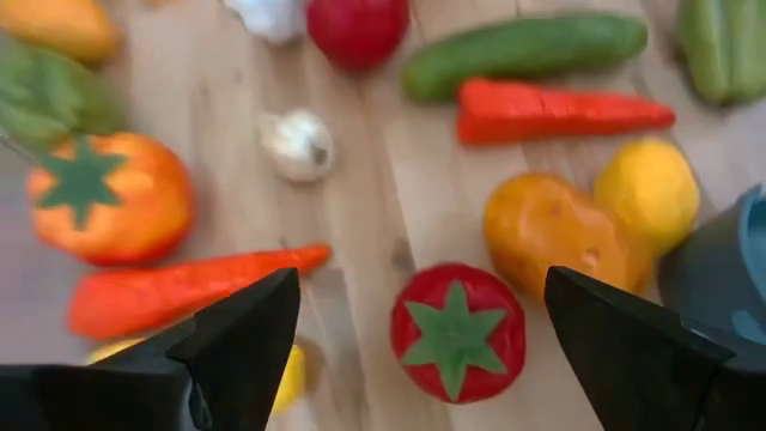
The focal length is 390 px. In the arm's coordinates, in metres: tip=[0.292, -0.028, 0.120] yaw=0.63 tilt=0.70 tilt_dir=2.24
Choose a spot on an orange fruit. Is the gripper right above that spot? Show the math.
Orange fruit: pixel (545, 234)
Where the gripper would land: (415, 315)
Gap right in the picture ≈ 0.066 m
Gap up in the picture ≈ 0.041 m
Picture right, in the arm's axes = (cos(yaw), sin(yaw)) = (cos(0.63), sin(0.63)) = (0.808, 0.589)
Picture up, in the arm's axes = (-sin(yaw), cos(yaw)) = (-0.589, 0.808)
Move = gap right · picture right + gap up · picture up = 0.066 · (0.808, 0.589) + 0.041 · (-0.589, 0.808) = (0.029, 0.072) m
New position = tip + move = (0.292, -0.028) + (0.029, 0.072) = (0.321, 0.044) m
Distance to move = √(0.029² + 0.072²) = 0.078 m
Lined up (within 0.02 m)? 0.078 ≥ 0.02, so no
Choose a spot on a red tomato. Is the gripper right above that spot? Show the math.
Red tomato: pixel (457, 332)
Where the gripper would land: (415, 315)
Gap right in the picture ≈ 0.018 m
Gap up in the picture ≈ -0.007 m
Picture right, in the arm's axes = (cos(yaw), sin(yaw)) = (cos(0.63), sin(0.63)) = (0.808, 0.589)
Picture up, in the arm's axes = (-sin(yaw), cos(yaw)) = (-0.589, 0.808)
Move = gap right · picture right + gap up · picture up = 0.018 · (0.808, 0.589) + (-0.007) · (-0.589, 0.808) = (0.019, 0.005) m
New position = tip + move = (0.292, -0.028) + (0.019, 0.005) = (0.311, -0.023) m
Distance to move = √(0.019² + 0.005²) = 0.01965 m
Lined up (within 0.02 m)? 0.01965 < 0.02, so yes
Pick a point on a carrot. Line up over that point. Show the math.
Carrot: pixel (181, 287)
Where the gripper would land: (415, 315)
Gap right in the picture ≈ -0.131 m
Gap up in the picture ≈ 0.020 m
Picture right, in the arm's axes = (cos(yaw), sin(yaw)) = (cos(0.63), sin(0.63)) = (0.808, 0.589)
Picture up, in the arm's axes = (-sin(yaw), cos(yaw)) = (-0.589, 0.808)
Move = gap right · picture right + gap up · picture up = -0.131 · (0.808, 0.589) + 0.020 · (-0.589, 0.808) = (-0.118, -0.061) m
New position = tip + move = (0.292, -0.028) + (-0.118, -0.061) = (0.174, -0.089) m
Distance to move = √((-0.118)² + (-0.061)²) = 0.133 m
Lined up to begin with (within 0.02 m)? 0.133 ≥ 0.02, so no
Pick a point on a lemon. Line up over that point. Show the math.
Lemon: pixel (646, 188)
Where the gripper would land: (415, 315)
Gap right in the picture ≈ 0.126 m
Gap up in the picture ≈ 0.067 m
Picture right, in the arm's axes = (cos(yaw), sin(yaw)) = (cos(0.63), sin(0.63)) = (0.808, 0.589)
Picture up, in the arm's axes = (-sin(yaw), cos(yaw)) = (-0.589, 0.808)
Move = gap right · picture right + gap up · picture up = 0.126 · (0.808, 0.589) + 0.067 · (-0.589, 0.808) = (0.062, 0.128) m
New position = tip + move = (0.292, -0.028) + (0.062, 0.128) = (0.354, 0.100) m
Distance to move = √(0.062² + 0.128²) = 0.142 m
Lined up to begin with (within 0.02 m)? 0.142 ≥ 0.02, so no
